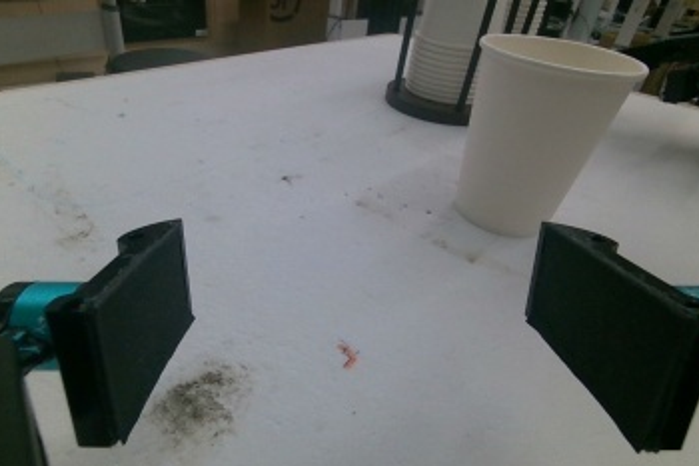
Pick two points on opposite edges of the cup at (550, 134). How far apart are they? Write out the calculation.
Real span ≈ 10.8 cm
Endpoints: (534, 234), (567, 40)
Span in the image = √((567 - 534)² + (234 - 40)²) = 197 px
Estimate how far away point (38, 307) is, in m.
0.07
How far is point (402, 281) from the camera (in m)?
0.20
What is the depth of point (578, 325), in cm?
8.7
